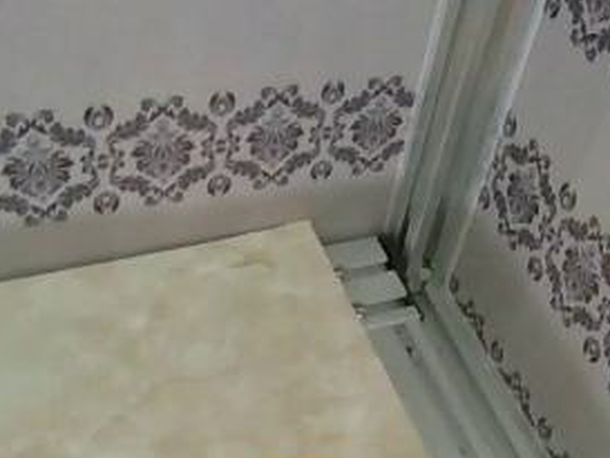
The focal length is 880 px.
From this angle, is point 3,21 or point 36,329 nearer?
point 3,21

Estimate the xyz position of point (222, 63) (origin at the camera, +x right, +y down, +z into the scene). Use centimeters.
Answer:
(-3.8, -8.0, 44.6)

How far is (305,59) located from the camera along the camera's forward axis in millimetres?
460

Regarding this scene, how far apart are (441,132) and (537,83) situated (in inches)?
2.73

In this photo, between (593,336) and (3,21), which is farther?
(593,336)

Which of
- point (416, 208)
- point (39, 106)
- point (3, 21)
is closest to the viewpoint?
point (3, 21)

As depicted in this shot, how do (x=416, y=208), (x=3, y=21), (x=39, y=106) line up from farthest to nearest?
(x=416, y=208)
(x=39, y=106)
(x=3, y=21)

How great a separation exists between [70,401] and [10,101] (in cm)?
14.2

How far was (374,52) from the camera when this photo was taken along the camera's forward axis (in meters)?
0.471

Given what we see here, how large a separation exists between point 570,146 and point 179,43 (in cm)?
19.4

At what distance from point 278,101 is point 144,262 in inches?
4.69

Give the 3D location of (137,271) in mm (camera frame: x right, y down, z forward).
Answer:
(-90, 24, 506)

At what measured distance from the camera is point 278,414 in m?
0.449

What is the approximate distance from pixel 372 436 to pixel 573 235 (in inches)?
5.77

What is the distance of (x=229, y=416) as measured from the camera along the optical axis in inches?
17.57

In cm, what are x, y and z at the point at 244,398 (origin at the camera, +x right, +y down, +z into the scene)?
(-3.0, 8.6, 45.4)

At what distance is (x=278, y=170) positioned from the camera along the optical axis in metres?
0.509

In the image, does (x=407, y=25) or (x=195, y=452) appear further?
(x=407, y=25)

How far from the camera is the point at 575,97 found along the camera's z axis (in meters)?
0.419

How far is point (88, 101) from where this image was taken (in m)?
0.436

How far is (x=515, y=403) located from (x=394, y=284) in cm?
10.5

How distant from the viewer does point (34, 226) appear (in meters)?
0.477

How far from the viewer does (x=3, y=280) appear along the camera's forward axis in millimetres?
493
